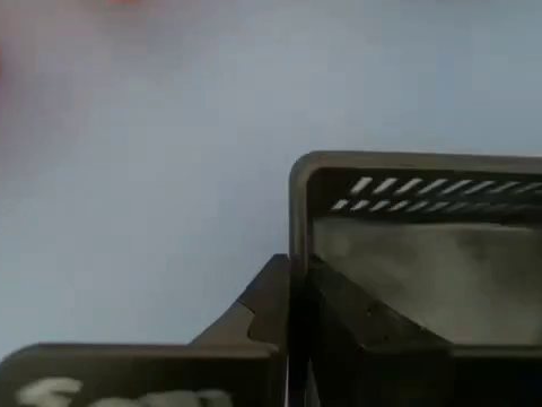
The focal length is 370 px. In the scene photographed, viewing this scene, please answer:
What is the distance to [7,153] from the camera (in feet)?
0.602

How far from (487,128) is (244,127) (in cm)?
11.1

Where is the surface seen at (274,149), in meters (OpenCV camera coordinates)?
(0.002, -0.025, 0.174)

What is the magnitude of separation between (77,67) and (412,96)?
16.5cm

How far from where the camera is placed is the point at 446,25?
172mm

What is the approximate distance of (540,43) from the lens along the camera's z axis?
0.168 m

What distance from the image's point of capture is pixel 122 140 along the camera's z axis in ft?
0.585

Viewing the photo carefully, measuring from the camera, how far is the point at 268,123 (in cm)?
17.5

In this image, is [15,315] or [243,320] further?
[15,315]

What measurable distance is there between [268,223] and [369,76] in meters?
0.084

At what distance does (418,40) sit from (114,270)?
18.2 centimetres

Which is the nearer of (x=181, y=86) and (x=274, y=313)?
(x=274, y=313)

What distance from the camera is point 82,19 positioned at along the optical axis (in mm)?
183

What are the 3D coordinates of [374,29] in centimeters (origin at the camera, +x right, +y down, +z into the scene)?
(4.9, -8.2, 17.4)

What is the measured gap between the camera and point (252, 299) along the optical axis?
0.074 meters

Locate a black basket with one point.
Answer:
[448, 260]

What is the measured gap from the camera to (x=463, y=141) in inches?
6.63
